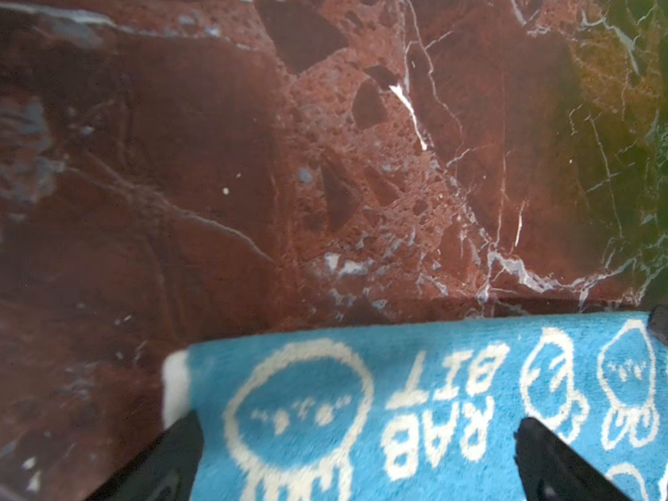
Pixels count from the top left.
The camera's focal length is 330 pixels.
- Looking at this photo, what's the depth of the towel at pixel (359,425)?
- 4.7 inches
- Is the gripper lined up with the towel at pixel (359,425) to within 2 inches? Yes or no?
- yes
